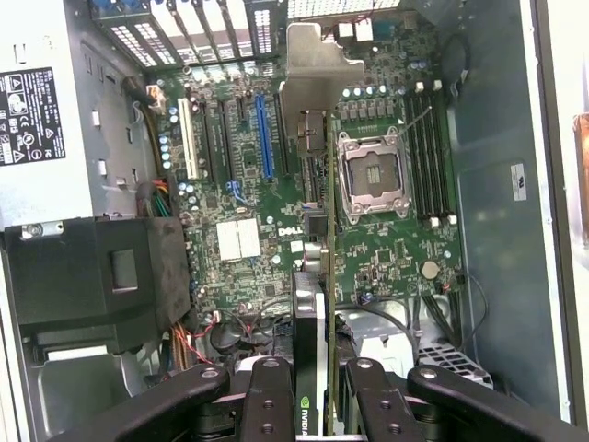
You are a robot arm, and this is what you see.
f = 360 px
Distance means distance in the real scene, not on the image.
distance from the point at column 236, row 268 to the point at column 311, row 186 is roughly 124 mm
The depth of the point at column 280, row 42 is 378 mm.
The range from the camera to the point at column 311, row 186 is 401 mm.
The depth gap between the point at column 17, row 253 and the farther point at column 236, row 268 is 151 mm.
